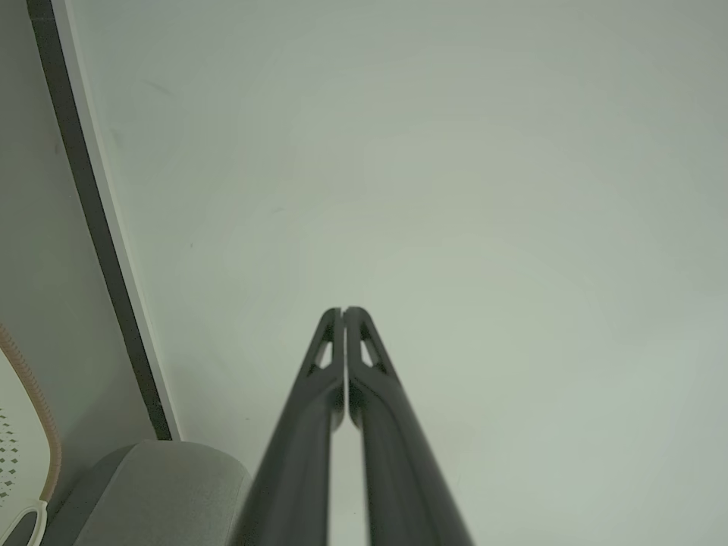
Depth to the spot at (590, 267), please. Measure in cm. No need to be exact. 76 cm
i need the depth for the spot at (406, 342)
Measure in cm. No need to be exact. 83 cm
Pick the nearer of the spot at (679, 262) and the spot at (480, 511). the spot at (679, 262)
Find out if the spot at (77, 145) is farther than 100 cm from the camera no
Tell me the distance from the camera to the spot at (162, 75). Measure in cm. No need to be exact. 58 cm
From this vantage point, how far off is the spot at (3, 51)? Measure in cm. No need to be exact. 49 cm
What's the spatial distance between the spot at (3, 51) and the spot at (480, 511)? Measure in cm. No need to be exact. 151 cm
